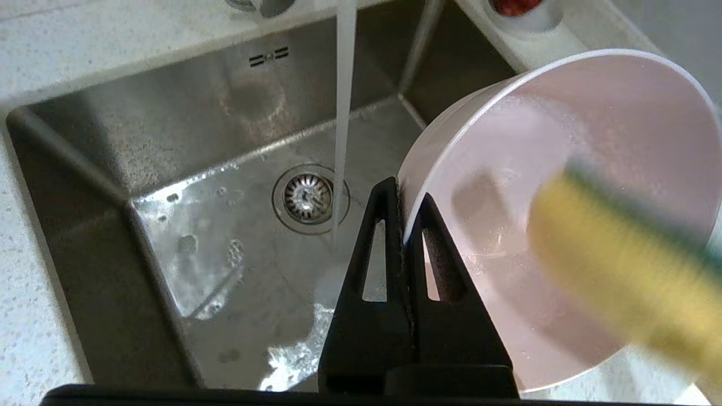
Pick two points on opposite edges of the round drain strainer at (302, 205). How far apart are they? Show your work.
Actual span ≈ 11.0 cm
Edges: (302, 164), (302, 233)
Apparent span = 233 - 164 = 69 px
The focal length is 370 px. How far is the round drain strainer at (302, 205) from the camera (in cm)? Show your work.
Distance = focal length · actual span / apparent span = 370 · 11.0 / 69 = 59.0 cm
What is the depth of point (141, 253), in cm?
47.8
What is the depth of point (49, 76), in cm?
35.5
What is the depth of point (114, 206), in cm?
45.8
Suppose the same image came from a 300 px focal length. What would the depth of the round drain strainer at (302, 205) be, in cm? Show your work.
Distance = focal length · actual span / apparent span = 300 · 11.0 / 69 = 47.8 cm
